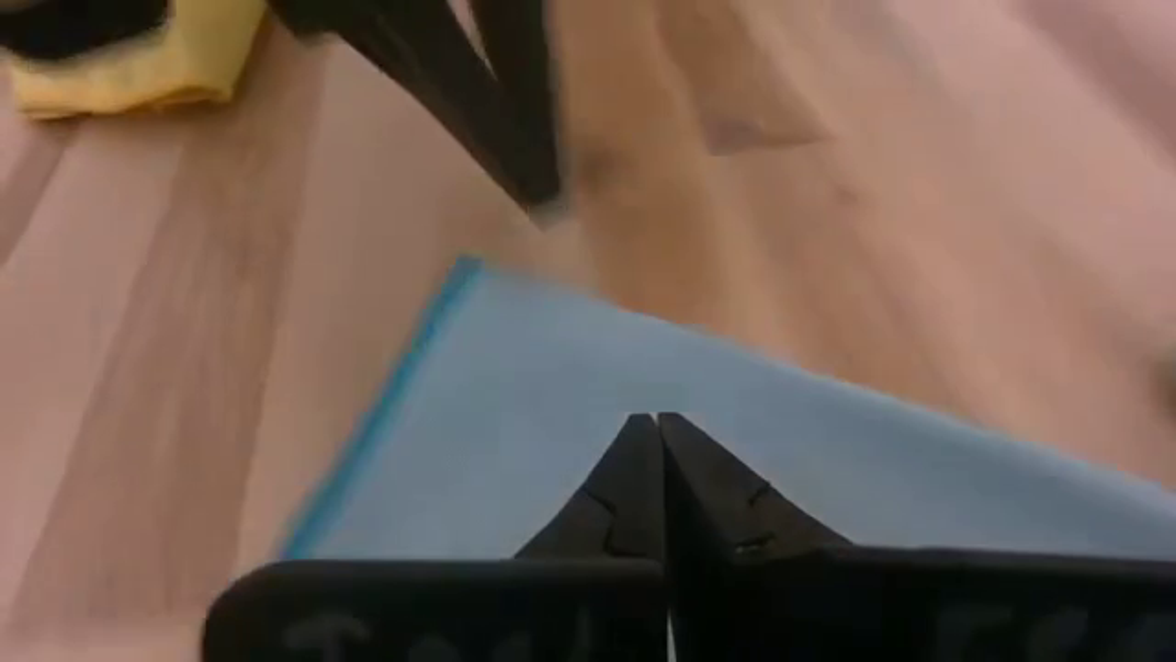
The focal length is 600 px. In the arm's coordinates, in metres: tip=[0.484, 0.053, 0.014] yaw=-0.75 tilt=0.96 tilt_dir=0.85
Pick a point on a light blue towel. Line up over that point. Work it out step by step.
Light blue towel: at (533, 366)
Spot straight below the gripper: (645, 488)
Error right in the picture ~ -0.026 m
Error up in the picture ~ 0.033 m
Picture right, in the arm's axes = (cos(yaw), sin(yaw)) = (cos(-0.75), sin(-0.75)) = (0.732, -0.682)
Picture up, in the arm's axes = (-sin(yaw), cos(yaw)) = (0.682, 0.732)
Move = error right * picture right + error up * picture up = -0.026 * (0.732, -0.682) + 0.033 * (0.682, 0.732) = (0.003, 0.042) m
Goal = tip + move = (0.484, 0.053) + (0.003, 0.042) = (0.487, 0.095) m
Length of the move = sqrt(0.003**2 + 0.042**2) = 0.042 m
Already lined up (within 0.02 m)? 0.042 >= 0.02, so no
